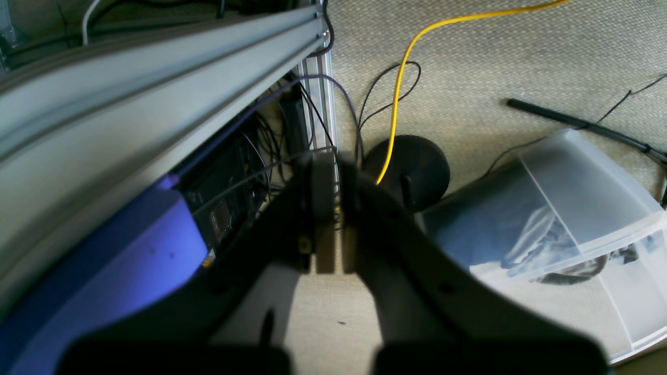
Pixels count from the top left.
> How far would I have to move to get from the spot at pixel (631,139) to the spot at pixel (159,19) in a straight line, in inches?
39.2
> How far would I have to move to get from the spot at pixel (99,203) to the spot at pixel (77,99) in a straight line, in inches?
1.6
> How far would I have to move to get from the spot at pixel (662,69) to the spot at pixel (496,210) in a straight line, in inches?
15.1
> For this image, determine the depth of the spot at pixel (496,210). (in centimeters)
62.0
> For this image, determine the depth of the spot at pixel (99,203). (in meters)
0.116
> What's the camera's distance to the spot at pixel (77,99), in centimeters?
10.8
